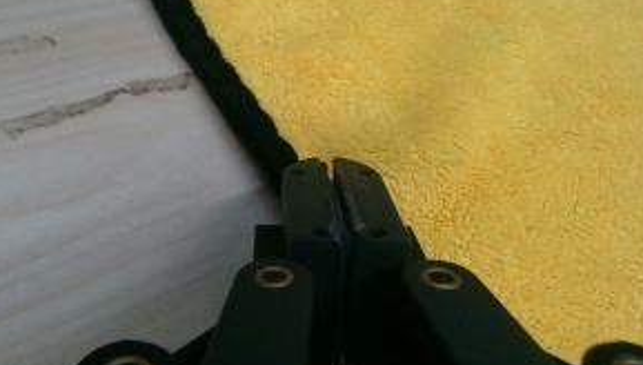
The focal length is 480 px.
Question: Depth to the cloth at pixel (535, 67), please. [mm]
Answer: 168 mm.

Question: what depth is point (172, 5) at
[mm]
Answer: 140 mm.

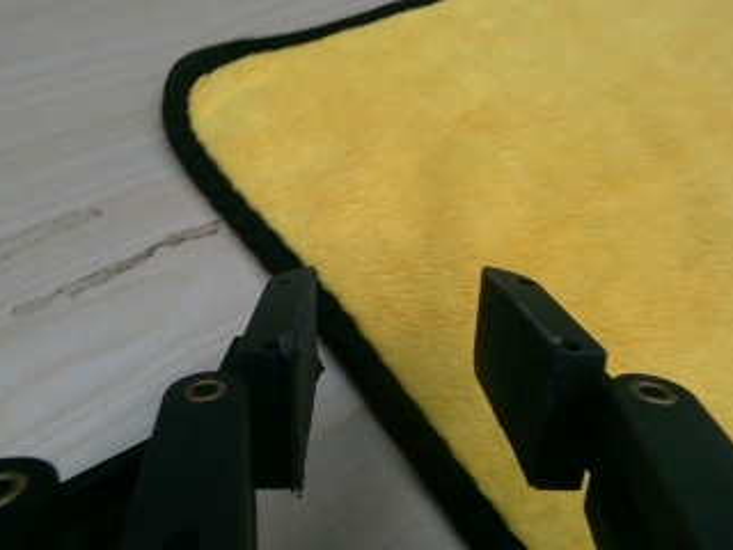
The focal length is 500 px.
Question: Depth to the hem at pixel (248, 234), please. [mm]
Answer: 156 mm.

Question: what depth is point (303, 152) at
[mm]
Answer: 179 mm.

